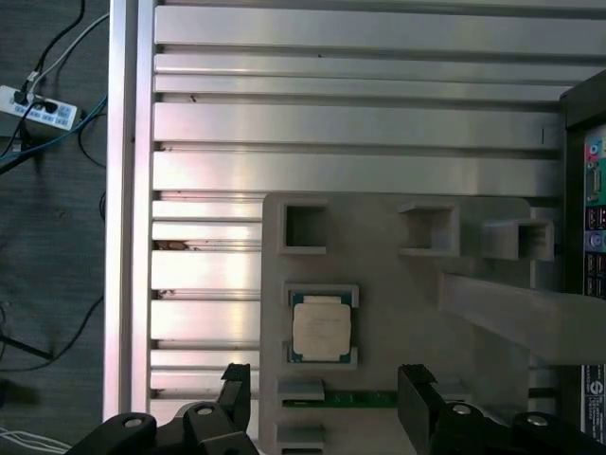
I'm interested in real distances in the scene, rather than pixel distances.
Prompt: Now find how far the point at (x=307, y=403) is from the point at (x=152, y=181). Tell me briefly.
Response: About 0.209 meters, straight-line.

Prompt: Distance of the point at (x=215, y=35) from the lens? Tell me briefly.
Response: 0.302 meters from the camera.

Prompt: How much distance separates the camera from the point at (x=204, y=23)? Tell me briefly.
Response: Around 0.302 meters.

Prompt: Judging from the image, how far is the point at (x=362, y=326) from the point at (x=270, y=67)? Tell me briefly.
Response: Around 0.221 meters, point to point.

